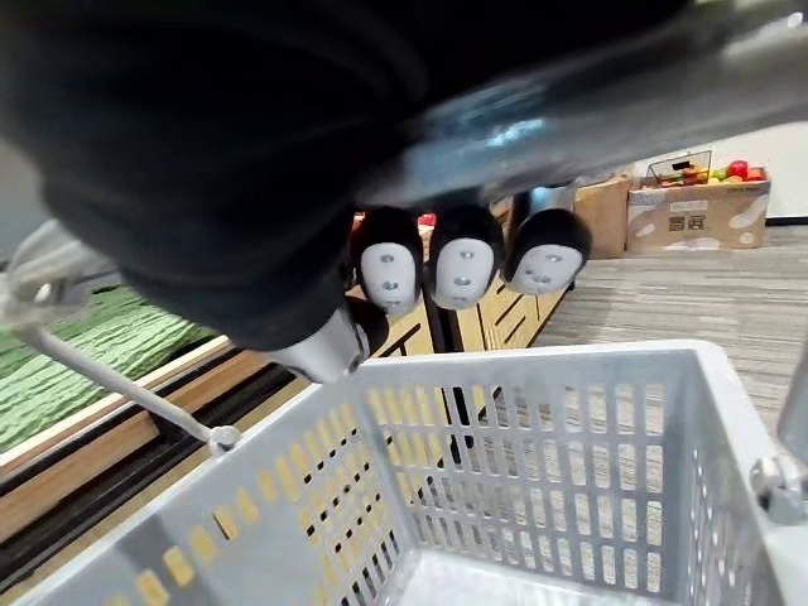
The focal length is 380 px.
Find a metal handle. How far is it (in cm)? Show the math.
Position in the image: (592, 107)
Opposite edges: (570, 59), (599, 172)
Apparent span = √((599 - 570)² + (172 - 59)²) = 117 px
True span ≈ 1.8 cm
Depth = focal length × true span / apparent span = 380 × 1.8 / 117 = 5.8 cm
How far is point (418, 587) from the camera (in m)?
0.319
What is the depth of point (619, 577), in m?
0.259
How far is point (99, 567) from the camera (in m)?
0.175
